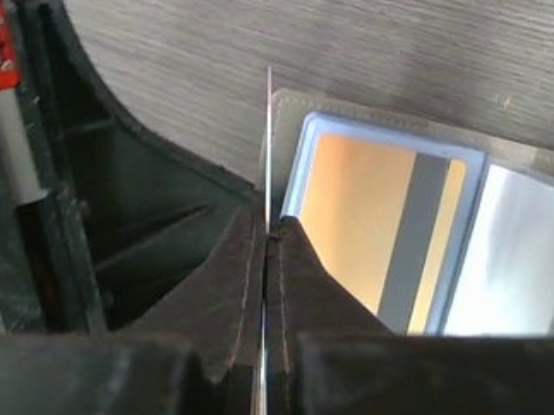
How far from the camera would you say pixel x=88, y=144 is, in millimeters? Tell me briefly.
Along the camera's viewing axis, pixel x=88, y=144 is 186mm out.
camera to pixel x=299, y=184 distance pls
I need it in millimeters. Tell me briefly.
Measured from the camera, pixel x=299, y=184 is 255mm away.
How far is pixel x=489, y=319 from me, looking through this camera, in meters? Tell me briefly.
Pixel x=489, y=319 sits 0.230m from the camera.
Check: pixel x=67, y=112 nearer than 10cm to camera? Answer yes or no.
no
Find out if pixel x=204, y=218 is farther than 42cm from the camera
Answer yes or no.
no
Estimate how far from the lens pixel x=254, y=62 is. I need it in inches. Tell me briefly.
The depth of pixel x=254, y=62 is 11.4in.
